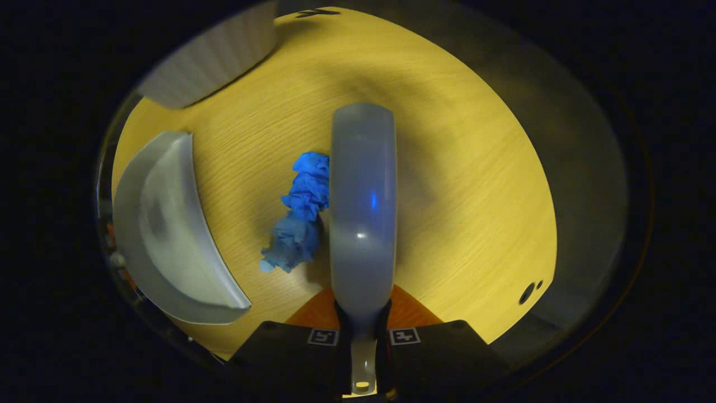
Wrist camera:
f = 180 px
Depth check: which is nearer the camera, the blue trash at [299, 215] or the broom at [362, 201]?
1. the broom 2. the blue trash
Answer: 1
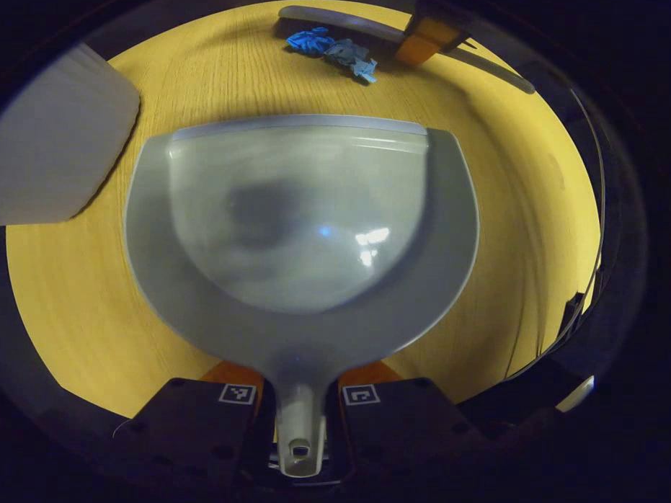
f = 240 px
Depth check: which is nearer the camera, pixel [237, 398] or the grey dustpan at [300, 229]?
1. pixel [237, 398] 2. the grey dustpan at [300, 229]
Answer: 1
